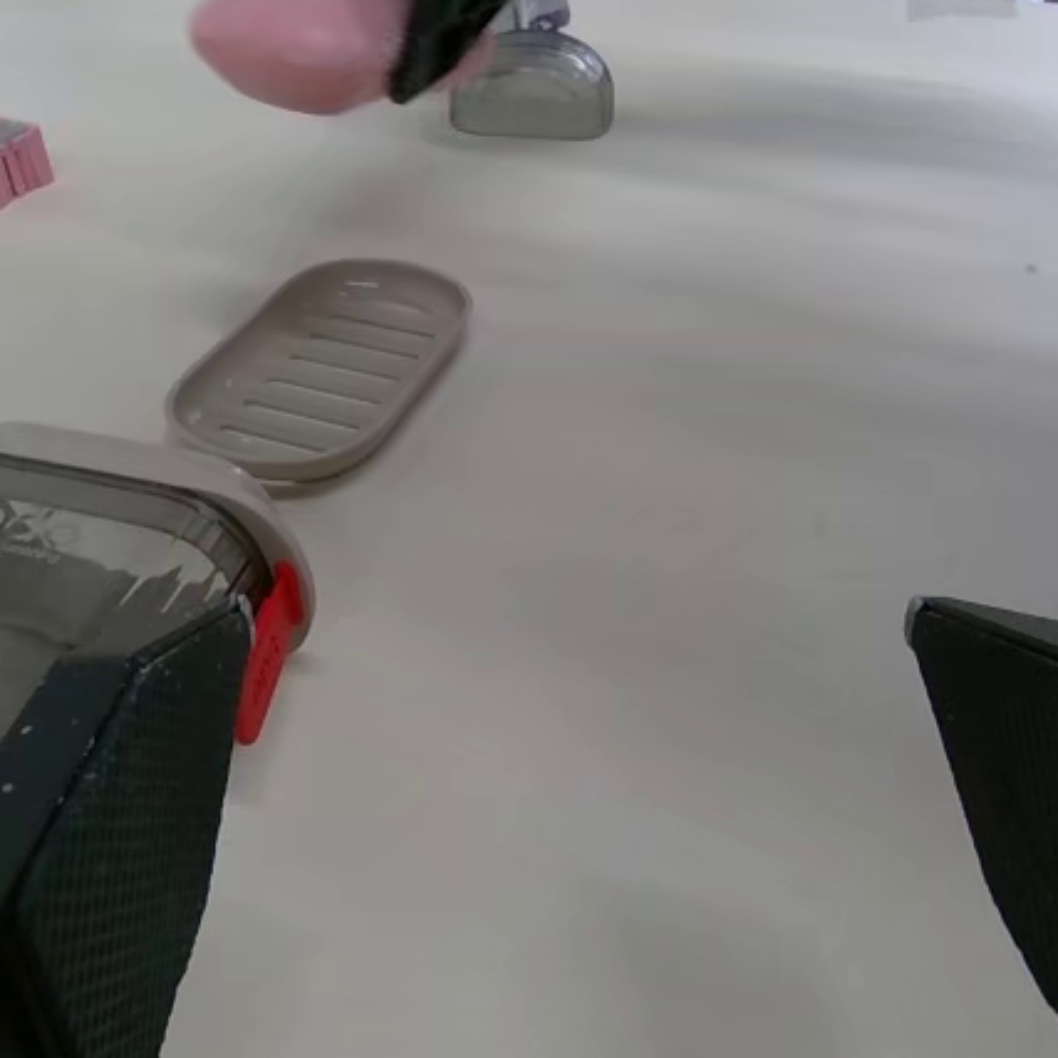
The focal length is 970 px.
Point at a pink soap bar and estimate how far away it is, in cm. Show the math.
Position in the image: (303, 45)
Edge pixels: (196, 48), (397, 48)
Size in pixels = 397 − 196 = 201 px
Physical size ≈ 4.7 cm
Depth = focal length × physical size ÷ size in pixels = 970 × 4.7 ÷ 201 = 22.7 cm
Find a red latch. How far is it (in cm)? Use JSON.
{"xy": [281, 613], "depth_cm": 17.2}
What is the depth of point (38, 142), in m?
0.34
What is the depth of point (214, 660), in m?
0.09
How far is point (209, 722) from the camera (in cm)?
8.5
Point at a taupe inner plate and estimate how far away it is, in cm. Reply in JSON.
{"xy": [296, 397], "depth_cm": 25.0}
